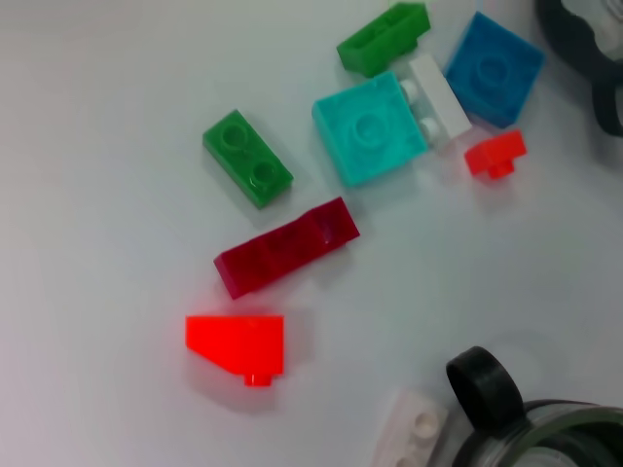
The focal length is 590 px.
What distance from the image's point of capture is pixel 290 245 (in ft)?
0.653

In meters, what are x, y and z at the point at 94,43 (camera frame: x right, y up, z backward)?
(-0.076, 0.067, -0.205)

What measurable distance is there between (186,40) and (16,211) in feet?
0.269

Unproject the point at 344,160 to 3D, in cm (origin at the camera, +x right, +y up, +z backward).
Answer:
(0.9, 2.7, -20.6)

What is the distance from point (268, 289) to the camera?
0.205 metres

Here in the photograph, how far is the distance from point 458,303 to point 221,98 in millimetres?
113

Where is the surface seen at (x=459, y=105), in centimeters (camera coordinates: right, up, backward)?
(5.4, 5.0, -22.3)

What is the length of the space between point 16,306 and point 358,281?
0.370 ft

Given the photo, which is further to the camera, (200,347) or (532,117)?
(532,117)

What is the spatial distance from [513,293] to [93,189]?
15.4 centimetres

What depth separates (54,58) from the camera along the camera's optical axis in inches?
7.92

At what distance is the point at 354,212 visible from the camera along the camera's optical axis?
215 millimetres

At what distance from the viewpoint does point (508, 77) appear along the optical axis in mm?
223

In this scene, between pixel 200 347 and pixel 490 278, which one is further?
pixel 490 278

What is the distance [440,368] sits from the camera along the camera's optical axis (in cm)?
21.3

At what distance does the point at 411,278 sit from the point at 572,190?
0.075 metres

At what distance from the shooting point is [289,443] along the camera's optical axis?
0.199m

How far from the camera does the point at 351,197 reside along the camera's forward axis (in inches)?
8.47

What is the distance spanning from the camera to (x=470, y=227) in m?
0.222

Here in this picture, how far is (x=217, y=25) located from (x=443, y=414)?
6.21 inches
